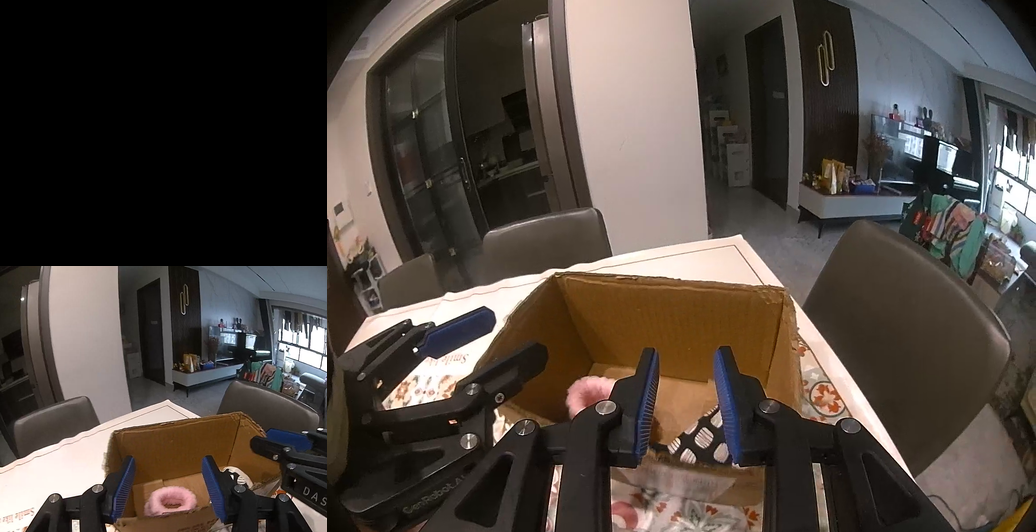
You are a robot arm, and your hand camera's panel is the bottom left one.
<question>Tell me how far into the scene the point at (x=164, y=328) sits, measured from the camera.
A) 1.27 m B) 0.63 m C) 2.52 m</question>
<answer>C)</answer>
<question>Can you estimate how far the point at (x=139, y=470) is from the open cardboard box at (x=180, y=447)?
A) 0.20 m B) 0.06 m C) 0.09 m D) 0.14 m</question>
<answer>C)</answer>
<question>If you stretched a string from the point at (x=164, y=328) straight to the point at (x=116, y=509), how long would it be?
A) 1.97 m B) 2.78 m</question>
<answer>B)</answer>
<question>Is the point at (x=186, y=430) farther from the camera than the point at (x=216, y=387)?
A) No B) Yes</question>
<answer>A)</answer>
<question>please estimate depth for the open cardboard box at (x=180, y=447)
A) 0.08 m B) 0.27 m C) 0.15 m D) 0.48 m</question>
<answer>B)</answer>
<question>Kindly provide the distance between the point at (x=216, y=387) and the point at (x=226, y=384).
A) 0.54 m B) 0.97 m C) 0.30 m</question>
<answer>C)</answer>
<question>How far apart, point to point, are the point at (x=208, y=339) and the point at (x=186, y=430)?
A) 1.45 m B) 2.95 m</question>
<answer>B)</answer>
